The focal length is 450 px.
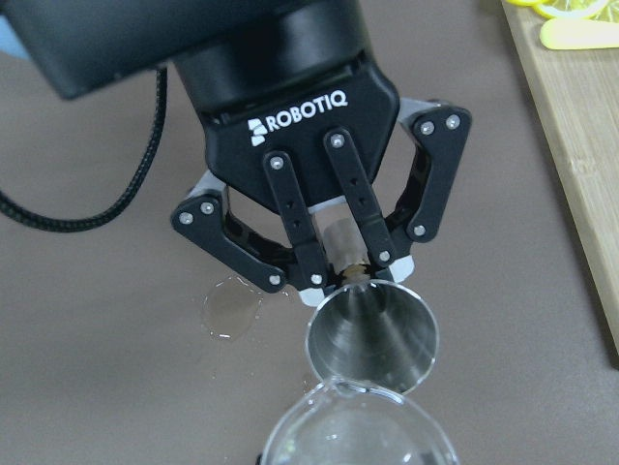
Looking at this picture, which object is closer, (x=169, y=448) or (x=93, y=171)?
(x=169, y=448)

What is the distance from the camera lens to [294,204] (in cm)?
16.3

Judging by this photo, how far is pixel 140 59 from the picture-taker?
0.082 meters

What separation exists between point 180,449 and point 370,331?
20.5 cm

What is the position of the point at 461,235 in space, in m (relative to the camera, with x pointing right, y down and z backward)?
(0.111, 0.004, -0.328)

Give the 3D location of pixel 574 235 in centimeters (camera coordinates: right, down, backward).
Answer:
(19.1, 0.3, -32.2)

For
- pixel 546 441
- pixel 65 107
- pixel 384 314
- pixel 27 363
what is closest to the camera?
pixel 384 314

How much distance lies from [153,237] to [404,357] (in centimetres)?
23.5

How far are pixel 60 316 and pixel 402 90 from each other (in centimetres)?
31.6

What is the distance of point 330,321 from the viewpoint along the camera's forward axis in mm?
179

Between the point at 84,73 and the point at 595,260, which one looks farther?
the point at 595,260

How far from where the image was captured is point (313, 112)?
0.153 meters

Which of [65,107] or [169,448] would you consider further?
[65,107]

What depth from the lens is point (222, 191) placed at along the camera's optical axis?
0.173 m

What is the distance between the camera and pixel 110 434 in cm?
32.0

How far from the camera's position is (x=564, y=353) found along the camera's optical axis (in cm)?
30.9

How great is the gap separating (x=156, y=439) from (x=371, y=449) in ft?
0.766

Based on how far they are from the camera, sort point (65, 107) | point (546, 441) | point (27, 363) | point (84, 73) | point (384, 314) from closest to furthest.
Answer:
point (84, 73)
point (384, 314)
point (546, 441)
point (27, 363)
point (65, 107)

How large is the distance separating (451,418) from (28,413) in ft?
0.998

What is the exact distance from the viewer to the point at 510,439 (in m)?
0.301

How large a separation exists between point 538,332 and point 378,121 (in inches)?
9.17

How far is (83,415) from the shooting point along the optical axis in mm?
324

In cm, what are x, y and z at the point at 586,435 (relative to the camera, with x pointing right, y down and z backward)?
(18.5, 13.7, -29.8)
